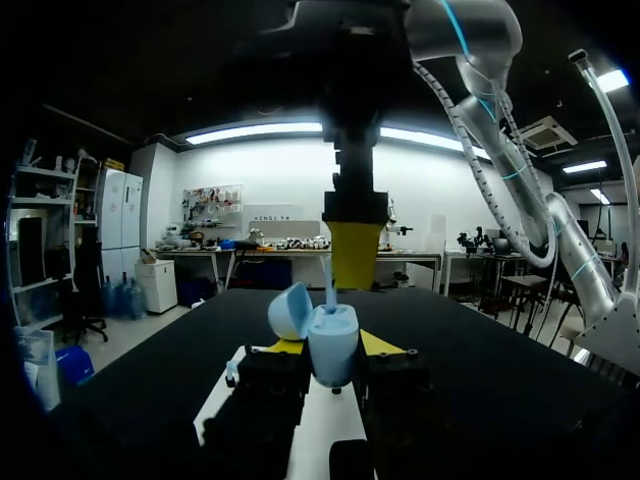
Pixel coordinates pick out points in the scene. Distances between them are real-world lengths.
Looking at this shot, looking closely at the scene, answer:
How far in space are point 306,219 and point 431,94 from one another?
9.319 ft

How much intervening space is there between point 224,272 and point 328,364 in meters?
3.136

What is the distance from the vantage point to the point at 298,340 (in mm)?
89

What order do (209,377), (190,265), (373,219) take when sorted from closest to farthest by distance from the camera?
1. (373,219)
2. (209,377)
3. (190,265)

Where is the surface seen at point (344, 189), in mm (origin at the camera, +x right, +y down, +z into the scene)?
(10, -21, 86)

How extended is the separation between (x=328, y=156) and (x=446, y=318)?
3.107 m

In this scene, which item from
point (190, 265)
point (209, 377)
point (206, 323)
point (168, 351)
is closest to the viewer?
point (209, 377)

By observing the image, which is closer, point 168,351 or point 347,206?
point 347,206

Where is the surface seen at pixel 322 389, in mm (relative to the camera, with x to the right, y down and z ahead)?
(0, 164, 195)

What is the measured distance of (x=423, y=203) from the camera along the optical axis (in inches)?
120.98

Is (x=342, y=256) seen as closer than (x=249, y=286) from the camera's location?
Yes

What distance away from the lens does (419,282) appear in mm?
2999

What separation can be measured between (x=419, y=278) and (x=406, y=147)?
2157mm

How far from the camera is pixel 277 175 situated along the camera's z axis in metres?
3.124

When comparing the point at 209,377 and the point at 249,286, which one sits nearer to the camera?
the point at 209,377

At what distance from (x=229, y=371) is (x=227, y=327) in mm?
197

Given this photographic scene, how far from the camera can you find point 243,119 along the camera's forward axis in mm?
2706

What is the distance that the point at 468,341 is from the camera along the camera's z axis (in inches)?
10.82

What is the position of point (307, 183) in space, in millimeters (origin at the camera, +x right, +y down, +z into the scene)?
(-195, -830, 3111)

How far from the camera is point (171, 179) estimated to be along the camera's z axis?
3.128 meters

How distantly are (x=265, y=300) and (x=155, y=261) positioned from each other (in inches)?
93.46

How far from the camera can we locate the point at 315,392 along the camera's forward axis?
19.0 cm

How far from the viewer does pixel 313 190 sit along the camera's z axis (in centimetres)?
310.6
